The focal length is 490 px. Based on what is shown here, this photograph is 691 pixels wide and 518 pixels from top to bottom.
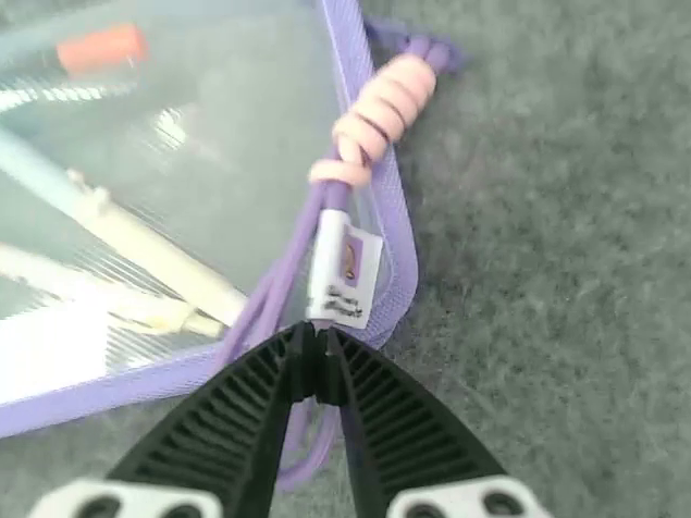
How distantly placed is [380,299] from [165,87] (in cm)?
10.7

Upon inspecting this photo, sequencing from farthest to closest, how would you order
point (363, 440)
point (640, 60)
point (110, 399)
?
1. point (640, 60)
2. point (110, 399)
3. point (363, 440)

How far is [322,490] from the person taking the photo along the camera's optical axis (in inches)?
6.05

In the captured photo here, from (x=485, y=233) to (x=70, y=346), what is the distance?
0.468 feet

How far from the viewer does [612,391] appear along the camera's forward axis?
0.153 meters

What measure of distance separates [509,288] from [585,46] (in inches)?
3.56

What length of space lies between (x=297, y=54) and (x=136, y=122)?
6.2 centimetres

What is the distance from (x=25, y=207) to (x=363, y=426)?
5.81 inches

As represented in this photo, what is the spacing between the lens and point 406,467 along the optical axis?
83 mm

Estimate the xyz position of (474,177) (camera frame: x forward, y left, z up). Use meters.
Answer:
(0.167, -0.044, 0.028)

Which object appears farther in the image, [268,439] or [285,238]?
[285,238]

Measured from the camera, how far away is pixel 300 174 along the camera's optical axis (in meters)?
0.170

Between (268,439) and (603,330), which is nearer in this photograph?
(268,439)

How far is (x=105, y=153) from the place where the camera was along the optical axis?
0.174 meters

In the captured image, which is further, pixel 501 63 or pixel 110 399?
pixel 501 63

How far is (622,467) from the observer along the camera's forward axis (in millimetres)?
150

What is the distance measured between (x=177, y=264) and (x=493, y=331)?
107 millimetres

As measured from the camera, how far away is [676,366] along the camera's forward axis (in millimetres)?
154

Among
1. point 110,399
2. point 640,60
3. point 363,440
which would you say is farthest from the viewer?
point 640,60

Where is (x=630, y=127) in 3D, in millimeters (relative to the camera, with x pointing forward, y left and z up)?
(166, -97, 45)

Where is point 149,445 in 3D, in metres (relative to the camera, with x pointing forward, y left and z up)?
(0.085, 0.034, -0.032)

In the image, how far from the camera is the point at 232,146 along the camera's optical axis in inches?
6.79

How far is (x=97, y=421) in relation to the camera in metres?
0.161
